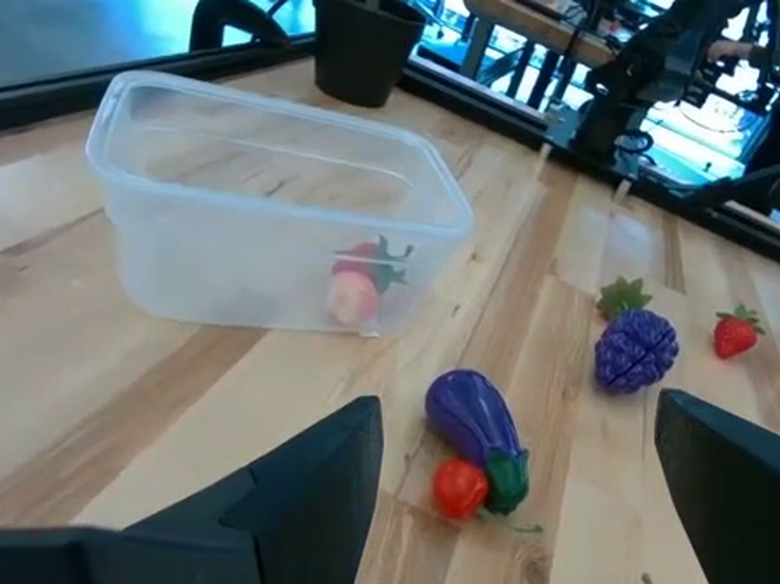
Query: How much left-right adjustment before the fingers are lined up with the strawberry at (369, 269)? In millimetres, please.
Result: left: 58 millimetres
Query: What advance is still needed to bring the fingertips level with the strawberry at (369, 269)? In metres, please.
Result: 0.176 metres
